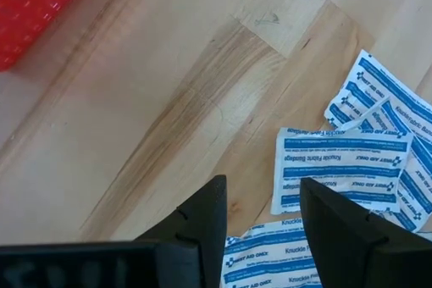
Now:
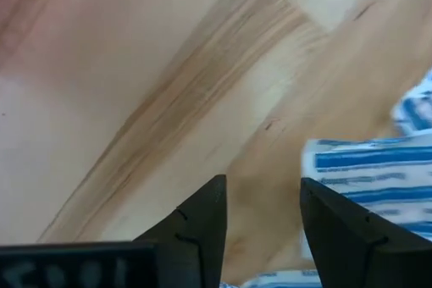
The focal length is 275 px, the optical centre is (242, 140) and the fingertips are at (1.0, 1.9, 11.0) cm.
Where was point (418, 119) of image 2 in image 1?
[341, 116]
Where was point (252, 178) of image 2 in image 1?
[243, 156]
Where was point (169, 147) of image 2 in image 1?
[184, 138]
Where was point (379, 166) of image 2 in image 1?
[325, 150]
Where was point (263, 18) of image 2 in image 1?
[242, 49]
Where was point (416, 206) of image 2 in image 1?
[347, 179]
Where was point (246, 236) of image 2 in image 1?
[241, 199]
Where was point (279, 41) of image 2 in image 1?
[254, 64]
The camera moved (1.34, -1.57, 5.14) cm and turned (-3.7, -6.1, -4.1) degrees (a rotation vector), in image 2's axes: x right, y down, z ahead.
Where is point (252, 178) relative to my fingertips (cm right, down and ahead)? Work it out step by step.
Match in image 1: (243, 156)
Lens distortion: small
With the camera's turn undone = (243, 156) rotated by (3.7, 6.1, 4.1) degrees = (272, 139)
Shift in y = 139 − 178 = -39 px
Pixels from centre = 139 − 140 = -1 px
Depth = (focal length × move down − pixels from centre × move ahead) ÷ shift = (275 × (-1.57) − (-1) × 5.14) ÷ (-39) = (-431.75 − (-5.14)) ÷ (-39) = -426.61 ÷ (-39) = 10.9 cm
Right of the camera = (x − centre x) × depth ÷ focal length = (252 − 242) × 10.9 ÷ 275 = 0.4 cm
Down from the camera = (y − centre y) × depth ÷ focal length = (178 − 140) × 10.9 ÷ 275 = 1.5 cm
From the fingertips = (right, down, depth) − fingertips = (0.4, 1.5, 10.9) − (1.0, 1.9, 11.0) = (-0.6, -0.4, -0.1) cm
Would closing now pinch that exact spot? yes
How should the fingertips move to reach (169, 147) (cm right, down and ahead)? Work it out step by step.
Match in image 1: (184, 138)
Lens distortion: small
With the camera's turn undone = (184, 138) rotated by (3.7, 6.1, 4.1) degrees = (215, 117)
Shift in x = 215 − 169 = 46 px
Pixels from centre = 215 − 242 = -27 px
Depth = (focal length × move right − pixels from centre × move ahead) ÷ shift = (275 × 1.34 − (-27) × 5.14) ÷ 46 = (368.5 − (-138.78)) ÷ 46 = 507.28 ÷ 46 = 11.0 cm
Right of the camera = (x − centre x) × depth ÷ focal length = (169 − 242) × 11.0 ÷ 275 = -2.9 cm
Down from the camera = (y − centre y) × depth ÷ focal length = (147 − 140) × 11.0 ÷ 275 = 0.3 cm
From the fingertips = (right, down, depth) − fingertips = (-2.9, 0.3, 11.0) − (1.0, 1.9, 11.0) = (-3.9, -1.6, 0.0) cm
Would closing now pinch that exact spot? maybe
